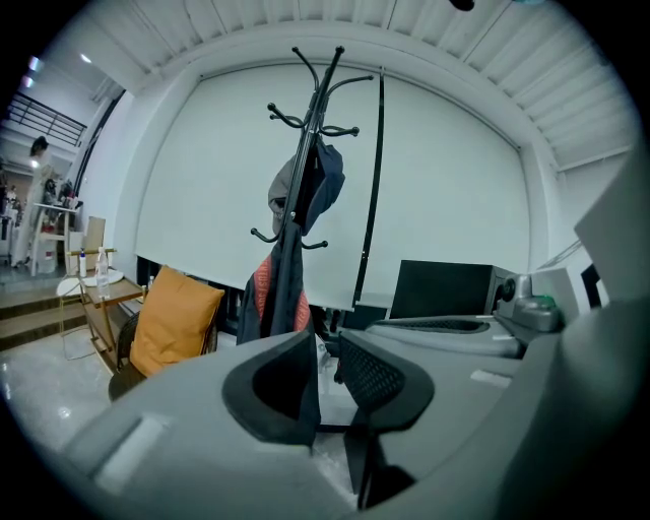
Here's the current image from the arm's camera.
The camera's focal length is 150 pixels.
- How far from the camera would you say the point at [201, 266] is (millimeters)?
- 761 mm
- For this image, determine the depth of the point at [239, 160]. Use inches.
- 29.8 in
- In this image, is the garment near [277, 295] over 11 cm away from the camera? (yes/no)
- yes
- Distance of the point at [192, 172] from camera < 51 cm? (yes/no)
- no
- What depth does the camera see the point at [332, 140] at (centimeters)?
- 74.7 cm
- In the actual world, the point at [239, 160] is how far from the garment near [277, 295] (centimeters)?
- 93.4 cm
